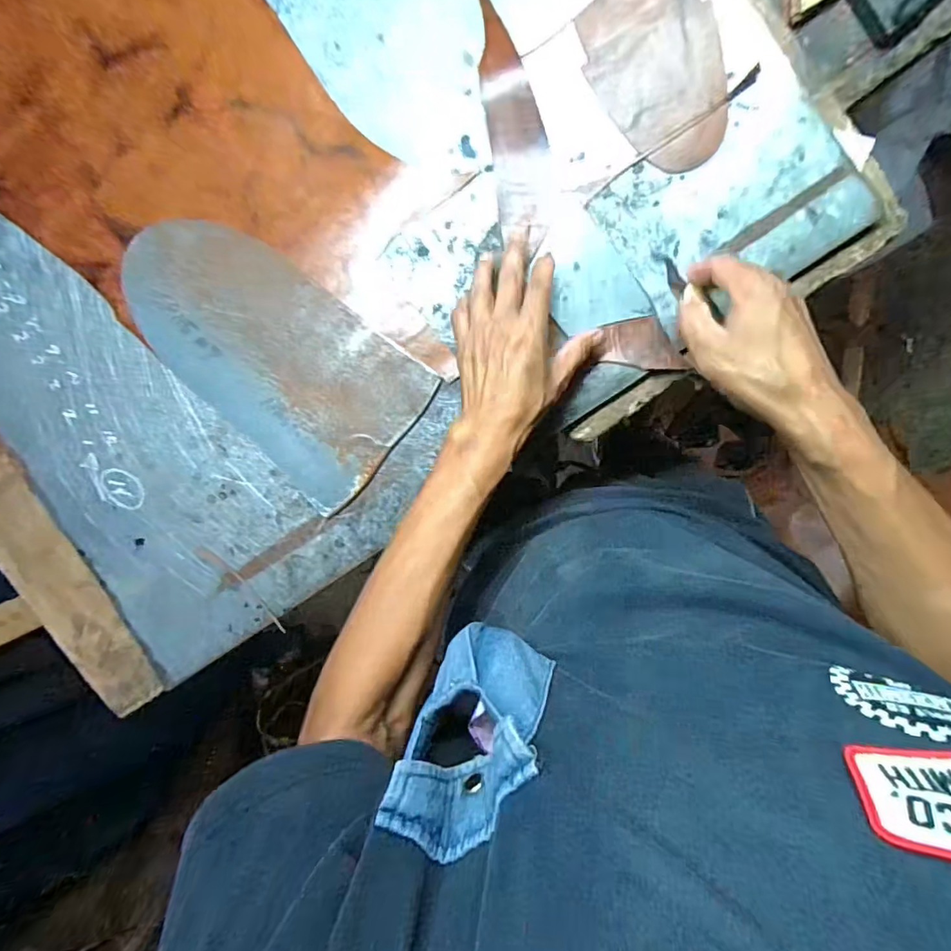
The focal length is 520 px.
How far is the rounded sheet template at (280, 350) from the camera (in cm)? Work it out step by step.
Opposite edges: (132, 238), (393, 449)
True size ≈ 30.6 cm
Size in the image = √((393 − 132)² + (449 − 238)²) = 336 px
Depth = focal length × true size ÷ size in the image = 520 × 30.6 ÷ 336 = 47.4 cm
